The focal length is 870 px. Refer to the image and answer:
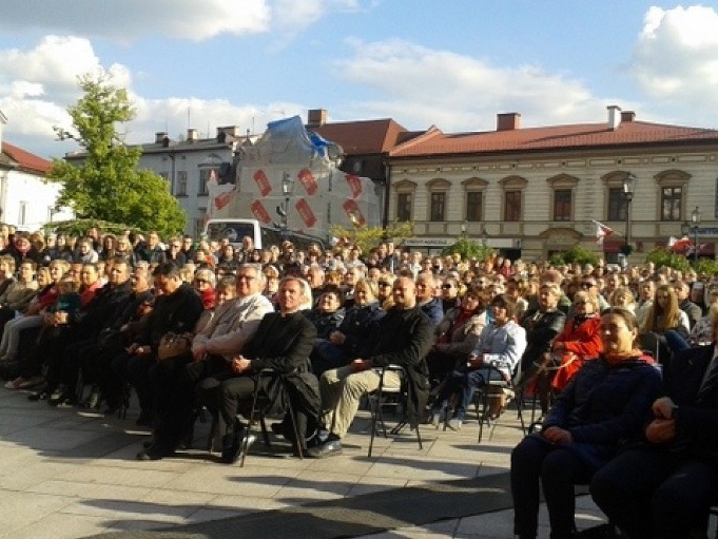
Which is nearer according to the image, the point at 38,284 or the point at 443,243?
the point at 38,284

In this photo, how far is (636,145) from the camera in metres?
43.9

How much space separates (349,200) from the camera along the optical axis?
160 feet

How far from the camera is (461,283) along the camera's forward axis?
11658mm

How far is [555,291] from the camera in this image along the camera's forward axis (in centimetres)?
877

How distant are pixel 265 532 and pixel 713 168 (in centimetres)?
4164

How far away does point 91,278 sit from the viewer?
10.4 m

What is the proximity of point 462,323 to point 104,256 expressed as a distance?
31.4ft

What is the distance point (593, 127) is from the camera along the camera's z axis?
4820 centimetres

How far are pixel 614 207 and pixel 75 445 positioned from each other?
40.7m

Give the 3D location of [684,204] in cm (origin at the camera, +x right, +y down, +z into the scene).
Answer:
(1586, -318, 4285)

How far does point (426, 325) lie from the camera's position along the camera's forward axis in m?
7.54

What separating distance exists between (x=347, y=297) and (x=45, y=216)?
49.3 m

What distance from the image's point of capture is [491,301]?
8837 millimetres

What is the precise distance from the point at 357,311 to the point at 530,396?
2275 mm

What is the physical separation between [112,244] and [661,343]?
456 inches

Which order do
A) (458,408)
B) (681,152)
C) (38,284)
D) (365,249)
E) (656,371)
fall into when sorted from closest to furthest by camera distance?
(656,371)
(458,408)
(38,284)
(365,249)
(681,152)

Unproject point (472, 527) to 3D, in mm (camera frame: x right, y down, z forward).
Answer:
(672, 1525, 5173)

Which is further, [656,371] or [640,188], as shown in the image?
[640,188]

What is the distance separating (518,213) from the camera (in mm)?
48129

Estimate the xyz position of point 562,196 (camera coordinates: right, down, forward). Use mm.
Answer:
(10808, -3865, 46634)

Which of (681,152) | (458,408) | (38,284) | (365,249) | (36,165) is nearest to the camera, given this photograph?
(458,408)

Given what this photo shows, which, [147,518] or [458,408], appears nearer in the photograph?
[147,518]
